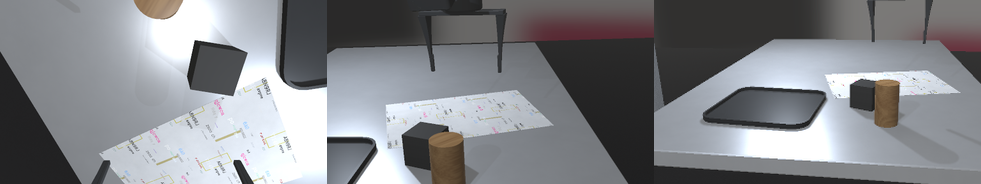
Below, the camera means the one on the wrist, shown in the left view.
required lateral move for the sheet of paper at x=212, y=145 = right
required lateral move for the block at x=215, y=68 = right
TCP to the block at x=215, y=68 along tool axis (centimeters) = 7.7
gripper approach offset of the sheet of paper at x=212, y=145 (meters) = 0.127
